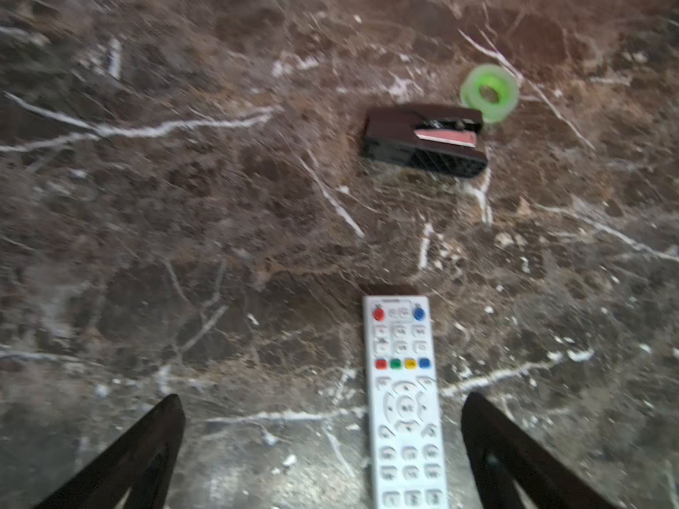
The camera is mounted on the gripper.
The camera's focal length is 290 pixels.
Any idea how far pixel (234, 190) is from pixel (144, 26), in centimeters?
18 cm
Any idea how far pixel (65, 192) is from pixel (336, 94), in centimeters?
25 cm
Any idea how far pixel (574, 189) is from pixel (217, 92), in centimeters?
34 cm
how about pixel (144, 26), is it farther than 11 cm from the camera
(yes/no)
yes
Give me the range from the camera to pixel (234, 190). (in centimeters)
24 cm
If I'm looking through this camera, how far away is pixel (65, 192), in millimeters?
218 mm
